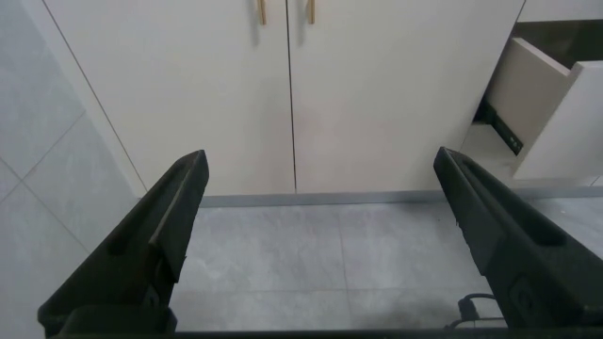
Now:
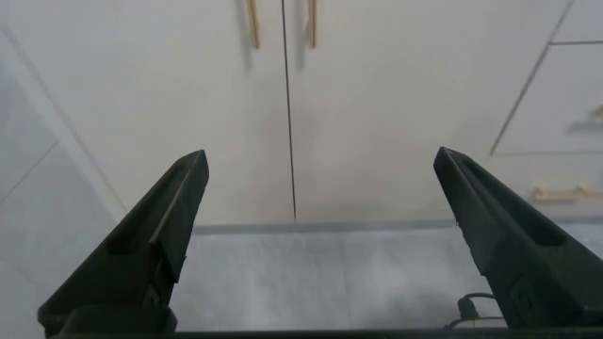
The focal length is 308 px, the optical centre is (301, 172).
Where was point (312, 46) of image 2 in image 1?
[311, 23]
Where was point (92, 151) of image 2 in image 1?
[115, 119]
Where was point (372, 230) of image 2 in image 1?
[366, 204]
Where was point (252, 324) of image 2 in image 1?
[254, 284]
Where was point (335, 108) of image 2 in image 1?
[332, 82]
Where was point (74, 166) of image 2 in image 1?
[98, 134]
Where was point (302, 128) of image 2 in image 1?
[302, 100]
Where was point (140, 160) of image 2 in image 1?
[157, 129]
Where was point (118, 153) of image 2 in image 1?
[137, 122]
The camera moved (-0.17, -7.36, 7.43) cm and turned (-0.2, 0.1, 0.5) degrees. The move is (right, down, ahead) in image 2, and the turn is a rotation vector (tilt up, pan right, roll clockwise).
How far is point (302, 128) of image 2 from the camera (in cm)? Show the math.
Same point in image 1: (302, 100)
Lens distortion: small
With the camera's turn undone = (302, 100) rotated by (0.2, -0.1, -0.5) degrees = (301, 99)
Shift in y = 99 − 128 = -29 px
Pixels from centre = 99 − 172 = -73 px
Depth = (focal length × move down − pixels from centre × move ahead) ÷ shift = (308 × (-7.36) − (-73) × 7.43) ÷ (-29) = (-2266.88 − (-542.39)) ÷ (-29) = -1724.49 ÷ (-29) = 59.5 cm
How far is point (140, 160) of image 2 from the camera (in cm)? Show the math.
Same point in image 1: (157, 129)
Lens distortion: small
With the camera's turn undone = (157, 129) rotated by (0.2, -0.1, -0.5) degrees = (156, 129)
Shift in y = 129 − 160 = -31 px
Pixels from centre = 129 − 172 = -43 px
Depth = (focal length × move down − pixels from centre × move ahead) ÷ shift = (308 × (-7.36) − (-43) × 7.43) ÷ (-31) = (-2266.88 − (-319.49)) ÷ (-31) = -1947.39 ÷ (-31) = 62.8 cm
